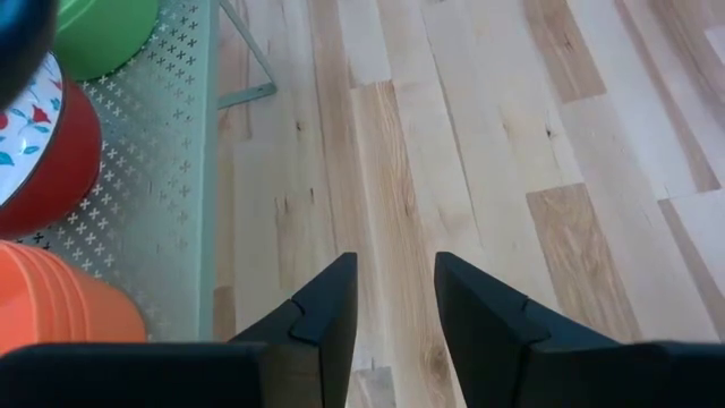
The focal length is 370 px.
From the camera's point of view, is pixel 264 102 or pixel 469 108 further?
pixel 264 102

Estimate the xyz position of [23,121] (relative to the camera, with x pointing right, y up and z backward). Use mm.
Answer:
(-158, 39, -167)

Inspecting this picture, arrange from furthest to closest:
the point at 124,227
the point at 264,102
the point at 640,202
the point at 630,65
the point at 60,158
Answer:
the point at 264,102, the point at 630,65, the point at 640,202, the point at 124,227, the point at 60,158

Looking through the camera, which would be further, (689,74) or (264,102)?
(264,102)

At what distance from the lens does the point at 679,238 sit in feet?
0.87

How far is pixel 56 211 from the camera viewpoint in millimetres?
191

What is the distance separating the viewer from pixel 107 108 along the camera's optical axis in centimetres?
25.0

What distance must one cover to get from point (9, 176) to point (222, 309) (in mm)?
199

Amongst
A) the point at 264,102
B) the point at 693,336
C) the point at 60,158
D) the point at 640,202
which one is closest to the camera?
the point at 60,158

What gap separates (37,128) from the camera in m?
0.17

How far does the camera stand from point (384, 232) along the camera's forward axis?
31.7 centimetres

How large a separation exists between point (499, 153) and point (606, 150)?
8.4 cm

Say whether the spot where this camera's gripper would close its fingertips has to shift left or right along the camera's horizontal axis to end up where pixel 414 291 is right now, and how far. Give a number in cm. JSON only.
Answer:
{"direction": "right", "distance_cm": 2.9}

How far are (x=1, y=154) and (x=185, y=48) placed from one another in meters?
0.13

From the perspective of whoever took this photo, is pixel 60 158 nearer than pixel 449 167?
Yes

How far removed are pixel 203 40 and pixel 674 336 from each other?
379mm

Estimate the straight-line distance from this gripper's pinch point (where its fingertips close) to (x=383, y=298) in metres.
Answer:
0.20

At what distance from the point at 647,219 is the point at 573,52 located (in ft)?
0.53

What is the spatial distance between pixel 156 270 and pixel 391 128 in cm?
23.2

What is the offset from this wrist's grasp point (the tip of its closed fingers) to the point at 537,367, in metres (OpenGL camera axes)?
(0.016, -0.005, 0.054)

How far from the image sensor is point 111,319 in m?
0.16

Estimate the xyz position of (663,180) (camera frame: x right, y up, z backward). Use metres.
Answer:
(0.229, 0.021, -0.279)

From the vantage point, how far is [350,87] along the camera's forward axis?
0.38 m

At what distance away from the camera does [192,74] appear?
0.24 m

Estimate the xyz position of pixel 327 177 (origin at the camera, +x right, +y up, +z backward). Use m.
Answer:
(-0.035, 0.029, -0.347)

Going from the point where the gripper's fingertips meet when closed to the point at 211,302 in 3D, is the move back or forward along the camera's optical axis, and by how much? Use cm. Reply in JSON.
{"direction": "forward", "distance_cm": 8.6}

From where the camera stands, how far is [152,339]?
18.5cm
